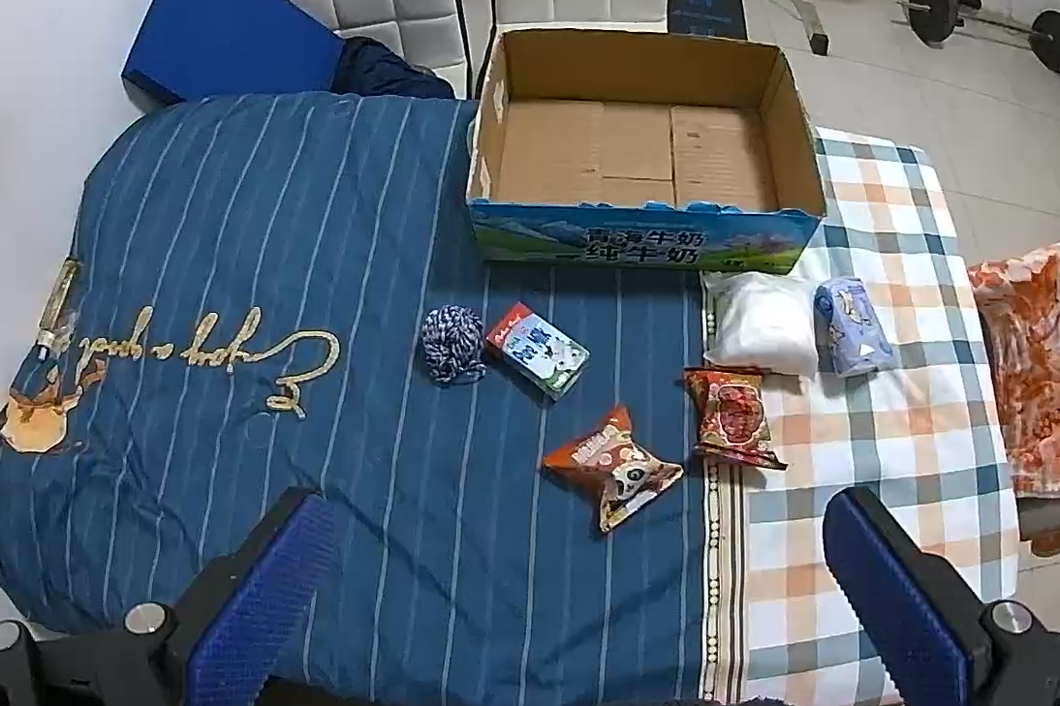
**Question:** Give an estimate of the distance between the panda snack bag near (612,464) and the red snack bag near (732,415). Measure in centimetres.
**Answer:** Roughly 11.7 cm.

**Question:** Give an estimate of the distance between the blue-white yarn ball near (447,341) and the blue cushion near (213,22). Measure in centimetres.
**Answer:** Roughly 70.9 cm.

**Question:** Give an estimate of the distance between the small milk carton near (535,351) and the blue tissue pack near (853,324). Measure in centimetres.
**Answer:** Roughly 29.8 cm.

**Question:** Would the small milk carton make it through a 10 cm-wide passage?
**Answer:** yes

**Question:** Looking at this picture, how long is the small milk carton? Measure in centimetres.
**Answer:** Roughly 8.8 cm.

**Question:** How wide is the blue-white yarn ball where the fingers would close on it? Measure in centimetres.
**Answer:** roughly 6.0 cm

